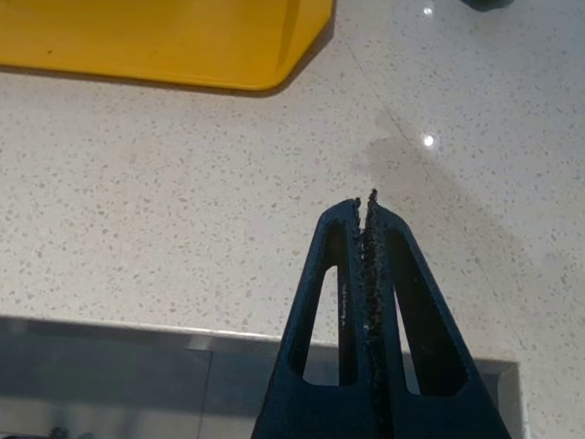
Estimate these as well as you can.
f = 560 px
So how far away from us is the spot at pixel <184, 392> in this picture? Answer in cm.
Approximately 112.1 centimeters.
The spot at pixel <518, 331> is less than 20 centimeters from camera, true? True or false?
False.
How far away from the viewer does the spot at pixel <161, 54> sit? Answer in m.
Approximately 0.449 meters.
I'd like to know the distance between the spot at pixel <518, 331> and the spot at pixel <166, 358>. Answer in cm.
Approximately 92.4 centimeters.
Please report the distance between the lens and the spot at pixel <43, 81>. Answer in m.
Approximately 0.435 meters.
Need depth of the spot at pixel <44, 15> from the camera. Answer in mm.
Approximately 467 millimeters.
